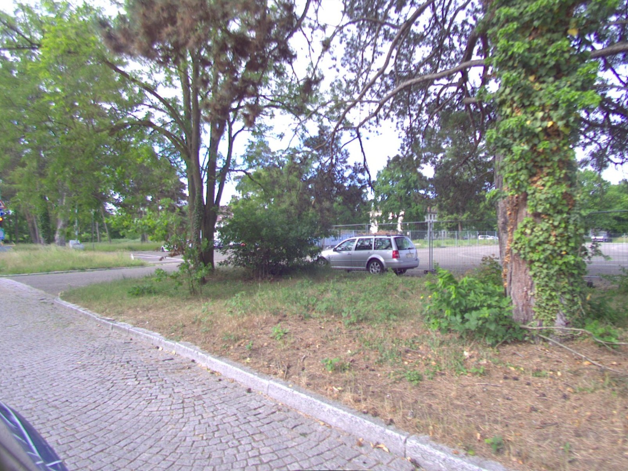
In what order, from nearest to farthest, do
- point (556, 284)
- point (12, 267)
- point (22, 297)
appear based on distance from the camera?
point (556, 284), point (22, 297), point (12, 267)

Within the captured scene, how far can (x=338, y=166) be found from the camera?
36.4 ft

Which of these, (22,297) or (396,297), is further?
(22,297)

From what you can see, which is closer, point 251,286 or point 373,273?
point 251,286

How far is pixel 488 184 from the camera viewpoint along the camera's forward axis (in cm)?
1289

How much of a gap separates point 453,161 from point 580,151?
11.1m

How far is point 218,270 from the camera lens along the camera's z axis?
41.3 ft

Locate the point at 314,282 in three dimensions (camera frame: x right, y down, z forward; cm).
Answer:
(3, 134, 1152)

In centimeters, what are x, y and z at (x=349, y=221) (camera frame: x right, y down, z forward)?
(106, -40, 1153)

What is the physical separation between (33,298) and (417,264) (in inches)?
464

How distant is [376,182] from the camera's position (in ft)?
39.9

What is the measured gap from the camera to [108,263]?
2207cm

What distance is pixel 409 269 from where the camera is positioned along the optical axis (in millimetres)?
13224

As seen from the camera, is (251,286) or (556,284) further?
(251,286)

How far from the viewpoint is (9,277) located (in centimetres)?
1892

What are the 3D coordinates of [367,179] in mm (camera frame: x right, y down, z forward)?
(1667, -1691, 12066)

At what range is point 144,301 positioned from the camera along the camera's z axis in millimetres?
8587

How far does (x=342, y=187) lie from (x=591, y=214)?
27.1ft

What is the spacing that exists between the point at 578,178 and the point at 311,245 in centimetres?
956

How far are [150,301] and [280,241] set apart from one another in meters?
3.66

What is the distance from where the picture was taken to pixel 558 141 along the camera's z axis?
149 inches

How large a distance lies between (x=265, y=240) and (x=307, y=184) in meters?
2.04

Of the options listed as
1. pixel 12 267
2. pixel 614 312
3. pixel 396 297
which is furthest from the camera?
pixel 12 267
